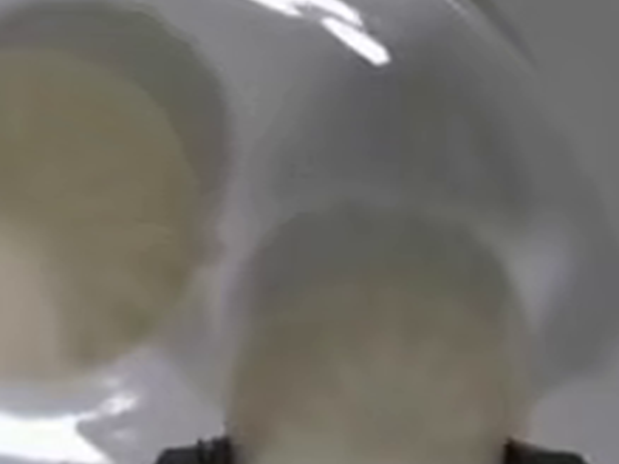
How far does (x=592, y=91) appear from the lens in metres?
0.25

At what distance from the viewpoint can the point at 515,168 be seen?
23.3cm

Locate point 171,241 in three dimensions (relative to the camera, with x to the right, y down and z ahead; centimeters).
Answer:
(-3.3, 0.2, 22.0)

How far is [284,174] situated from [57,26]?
0.221 ft

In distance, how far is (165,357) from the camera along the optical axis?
244mm

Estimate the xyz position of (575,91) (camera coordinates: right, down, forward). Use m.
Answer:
(0.073, -0.038, 0.254)

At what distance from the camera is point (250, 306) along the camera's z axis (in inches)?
9.60

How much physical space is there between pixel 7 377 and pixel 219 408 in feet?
0.18

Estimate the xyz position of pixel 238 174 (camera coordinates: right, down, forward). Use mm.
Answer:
(-18, -15, 241)

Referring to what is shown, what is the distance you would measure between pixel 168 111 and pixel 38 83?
0.03 m

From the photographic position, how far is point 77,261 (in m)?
0.21

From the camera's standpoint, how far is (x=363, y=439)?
21.8cm

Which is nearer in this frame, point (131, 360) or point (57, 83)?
point (57, 83)

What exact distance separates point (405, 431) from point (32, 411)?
0.10 metres

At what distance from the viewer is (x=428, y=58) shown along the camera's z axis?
0.23 m

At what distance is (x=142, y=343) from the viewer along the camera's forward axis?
243 millimetres

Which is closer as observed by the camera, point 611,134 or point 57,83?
point 57,83

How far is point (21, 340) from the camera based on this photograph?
0.21 metres

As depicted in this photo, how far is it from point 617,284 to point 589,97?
0.06 meters

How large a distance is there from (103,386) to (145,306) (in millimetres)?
37
